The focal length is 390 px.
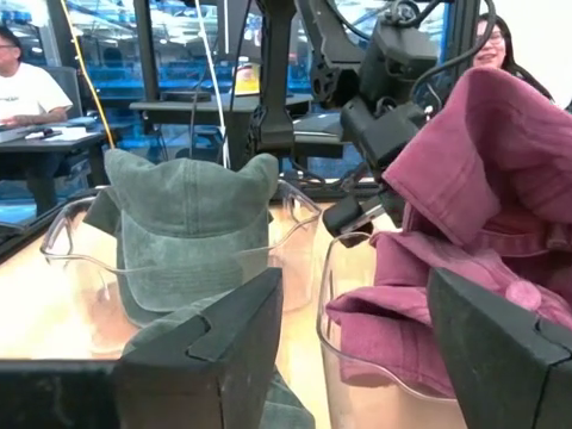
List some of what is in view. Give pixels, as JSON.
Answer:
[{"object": "person", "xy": [2, 74]}]

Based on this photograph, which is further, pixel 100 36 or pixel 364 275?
pixel 100 36

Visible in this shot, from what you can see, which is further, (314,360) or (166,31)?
(166,31)

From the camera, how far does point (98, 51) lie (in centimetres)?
288.8

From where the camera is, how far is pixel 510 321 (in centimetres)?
6.9

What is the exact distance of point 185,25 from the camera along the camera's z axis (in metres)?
2.778

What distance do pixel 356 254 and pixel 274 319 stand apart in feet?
1.538

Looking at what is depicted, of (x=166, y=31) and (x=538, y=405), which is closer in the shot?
(x=538, y=405)

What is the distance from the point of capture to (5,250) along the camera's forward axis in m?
0.584

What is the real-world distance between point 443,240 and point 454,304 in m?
0.156

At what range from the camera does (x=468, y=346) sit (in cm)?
7.9

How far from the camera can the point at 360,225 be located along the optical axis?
392 mm

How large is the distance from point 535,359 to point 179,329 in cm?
5.9

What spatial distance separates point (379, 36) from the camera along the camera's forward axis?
1.194ft

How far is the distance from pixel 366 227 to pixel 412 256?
16.5 cm

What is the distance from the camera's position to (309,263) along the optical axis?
0.448m

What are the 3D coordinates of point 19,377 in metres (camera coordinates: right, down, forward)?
(-0.023, 0.014, 0.036)

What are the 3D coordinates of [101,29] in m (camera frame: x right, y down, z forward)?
(-1.289, -1.306, 2.851)
